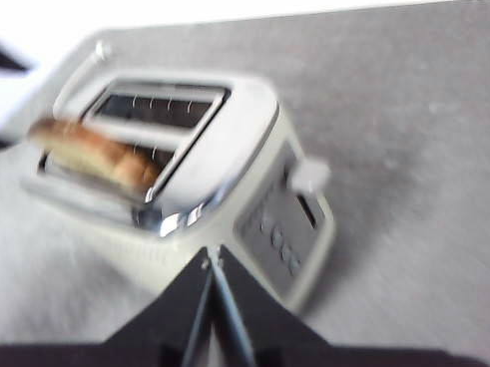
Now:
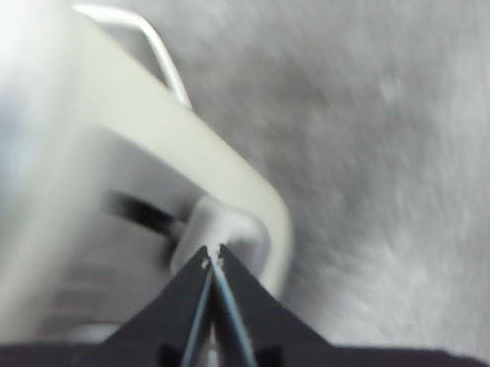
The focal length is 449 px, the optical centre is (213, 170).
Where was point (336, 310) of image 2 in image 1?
[356, 263]
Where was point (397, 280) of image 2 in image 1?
[391, 247]
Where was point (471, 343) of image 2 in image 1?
[429, 274]
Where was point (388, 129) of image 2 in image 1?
[388, 175]
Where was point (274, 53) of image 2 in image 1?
[322, 134]
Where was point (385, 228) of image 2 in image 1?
[385, 223]
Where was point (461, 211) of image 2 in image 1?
[425, 214]
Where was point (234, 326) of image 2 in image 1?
on the gripper
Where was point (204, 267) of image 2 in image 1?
on the gripper
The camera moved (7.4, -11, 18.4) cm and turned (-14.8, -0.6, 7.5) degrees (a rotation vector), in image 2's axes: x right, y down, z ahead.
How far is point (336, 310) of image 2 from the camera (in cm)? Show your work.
In image 1: (356, 263)
Lens distortion: small
Without the rotation = (356, 263) rotated by (14.8, 0.6, -7.5) degrees = (362, 127)
Shift in y = 127 - 310 = -183 px
Pixels from centre = 127 - 170 = -43 px
Depth = (focal length * move down - pixels from centre * move ahead) / shift = (449 * (-11) - (-43) * 18.4) / (-183) = (-4939 - (-791.2)) / (-183) = -4147.8 / (-183) = 22.7 cm
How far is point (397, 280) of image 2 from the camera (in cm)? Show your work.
In image 1: (391, 247)
Lens distortion: small
Without the rotation = (391, 247) rotated by (14.8, 0.6, -7.5) degrees = (397, 106)
Shift in y = 106 - 280 = -174 px
Pixels from centre = 106 - 170 = -64 px
Depth = (focal length * move down - pixels from centre * move ahead) / shift = (449 * (-11) - (-64) * 18.4) / (-174) = (-4939 - (-1177.6)) / (-174) = -3761.4 / (-174) = 21.6 cm
